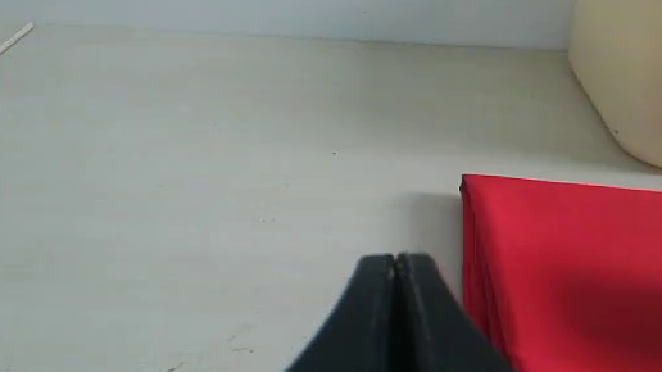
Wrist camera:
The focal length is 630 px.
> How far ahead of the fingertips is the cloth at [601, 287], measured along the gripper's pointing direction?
approx. 19.7 centimetres
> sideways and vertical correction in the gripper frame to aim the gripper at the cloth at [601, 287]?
right: 11.4 centimetres; down: 13.2 centimetres
